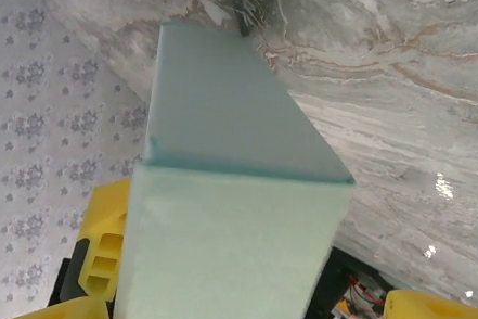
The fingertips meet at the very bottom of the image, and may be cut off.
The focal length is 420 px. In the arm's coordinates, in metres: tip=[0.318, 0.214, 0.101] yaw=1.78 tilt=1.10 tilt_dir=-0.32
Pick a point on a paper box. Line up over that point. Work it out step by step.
Paper box: pixel (219, 271)
Where the gripper would land: (246, 312)
Gap right in the picture ≈ -0.011 m
Gap up in the picture ≈ 0.012 m
Picture right, in the arm's axes = (cos(yaw), sin(yaw)) = (cos(1.78), sin(1.78)) = (-0.208, 0.978)
Picture up, in the arm's axes = (-sin(yaw), cos(yaw)) = (-0.978, -0.208)
Move = gap right * picture right + gap up * picture up = -0.011 * (-0.208, 0.978) + 0.012 * (-0.978, -0.208) = (-0.009, -0.013) m
Target = tip + move = (0.318, 0.214) + (-0.009, -0.013) = (0.309, 0.201) m
Length of the move = sqrt((-0.009)^2 + (-0.013)^2) = 0.016 m
Lined up before moving (within 0.02 m)? 0.016 < 0.02, so yes
